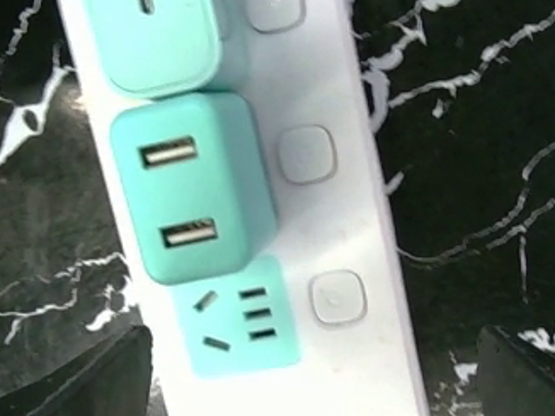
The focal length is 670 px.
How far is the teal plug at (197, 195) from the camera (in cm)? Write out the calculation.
True span ~ 3.9 cm
Endpoints: (173, 99), (217, 274)
Span in the image = sqrt((217 - 173)**2 + (274 - 99)**2) = 180 px
Depth = focal length * true span / span in the image = 670 * 3.9 / 180 = 14.5 cm
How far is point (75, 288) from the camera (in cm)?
23.1
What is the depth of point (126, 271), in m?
0.228
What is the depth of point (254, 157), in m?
0.166
